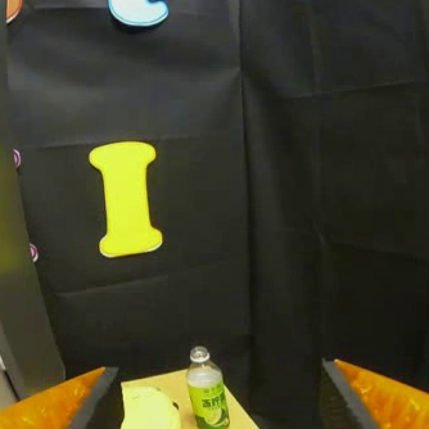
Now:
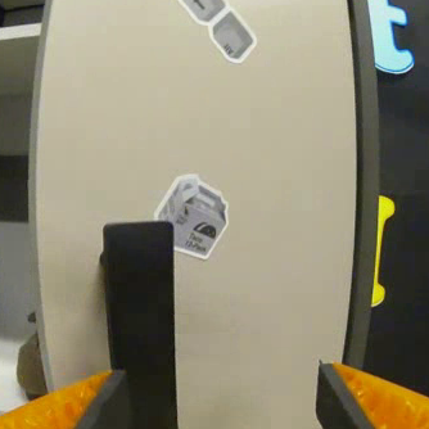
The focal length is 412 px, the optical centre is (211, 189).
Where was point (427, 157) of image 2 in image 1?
[193, 100]
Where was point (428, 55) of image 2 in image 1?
[190, 4]
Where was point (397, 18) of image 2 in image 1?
out of view
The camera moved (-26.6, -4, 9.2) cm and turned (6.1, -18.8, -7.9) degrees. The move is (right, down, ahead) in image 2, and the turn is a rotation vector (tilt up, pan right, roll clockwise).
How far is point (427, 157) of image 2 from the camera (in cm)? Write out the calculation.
Same point in image 1: (193, 100)
Lens distortion: too large to triangulate
Depth by eye ≈ 105.8 cm
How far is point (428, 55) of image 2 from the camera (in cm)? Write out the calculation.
Same point in image 1: (190, 4)
Lens distortion: too large to triangulate
Depth by eye ≈ 106.4 cm
